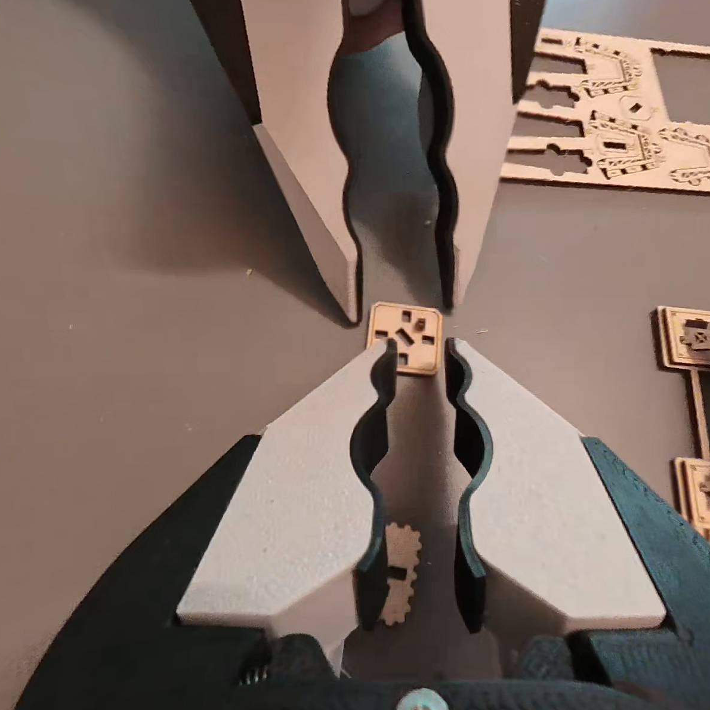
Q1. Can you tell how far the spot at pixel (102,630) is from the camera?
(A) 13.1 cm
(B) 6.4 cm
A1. (B)

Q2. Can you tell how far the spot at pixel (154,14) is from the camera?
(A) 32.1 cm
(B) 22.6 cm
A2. (B)

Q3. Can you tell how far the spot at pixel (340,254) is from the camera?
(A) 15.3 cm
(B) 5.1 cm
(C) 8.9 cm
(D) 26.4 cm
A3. (A)

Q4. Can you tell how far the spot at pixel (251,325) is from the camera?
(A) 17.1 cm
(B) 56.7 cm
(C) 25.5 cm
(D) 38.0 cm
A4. (A)

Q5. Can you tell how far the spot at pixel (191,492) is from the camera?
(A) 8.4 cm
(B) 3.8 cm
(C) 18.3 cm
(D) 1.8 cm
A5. (A)

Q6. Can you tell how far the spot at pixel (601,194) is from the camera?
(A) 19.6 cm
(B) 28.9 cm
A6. (A)

